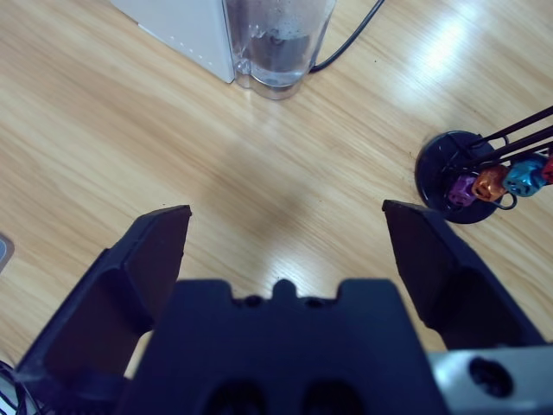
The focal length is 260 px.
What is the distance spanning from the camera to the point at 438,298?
0.274 feet

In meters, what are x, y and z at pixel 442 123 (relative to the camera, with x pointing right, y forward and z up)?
(0.194, 0.311, 0.117)

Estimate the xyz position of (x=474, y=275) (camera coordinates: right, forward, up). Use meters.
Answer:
(0.055, 0.073, -0.016)

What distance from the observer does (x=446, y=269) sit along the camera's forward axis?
0.259 ft

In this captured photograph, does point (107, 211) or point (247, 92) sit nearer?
point (107, 211)

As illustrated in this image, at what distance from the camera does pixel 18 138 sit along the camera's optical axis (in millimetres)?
265

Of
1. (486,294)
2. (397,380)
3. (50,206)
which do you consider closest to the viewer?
(397,380)

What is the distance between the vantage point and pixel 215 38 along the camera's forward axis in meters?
0.226

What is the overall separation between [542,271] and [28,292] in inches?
23.04

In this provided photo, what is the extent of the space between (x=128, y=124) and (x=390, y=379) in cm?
32.7

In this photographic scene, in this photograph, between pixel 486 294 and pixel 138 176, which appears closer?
pixel 486 294

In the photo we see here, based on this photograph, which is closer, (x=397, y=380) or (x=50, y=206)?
(x=397, y=380)

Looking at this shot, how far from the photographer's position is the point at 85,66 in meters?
0.278

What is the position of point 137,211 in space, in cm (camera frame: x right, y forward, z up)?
(-15.4, 27.1, 0.8)

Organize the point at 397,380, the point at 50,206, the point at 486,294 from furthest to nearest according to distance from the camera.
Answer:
the point at 50,206
the point at 486,294
the point at 397,380

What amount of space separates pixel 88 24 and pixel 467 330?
0.428m

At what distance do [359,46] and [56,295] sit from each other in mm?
435

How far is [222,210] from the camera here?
10.99 inches

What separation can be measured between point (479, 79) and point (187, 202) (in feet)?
1.284

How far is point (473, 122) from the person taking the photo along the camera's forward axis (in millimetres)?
315

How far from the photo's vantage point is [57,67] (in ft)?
0.901

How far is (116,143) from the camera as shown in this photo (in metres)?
0.274

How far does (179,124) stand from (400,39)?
11.29 inches
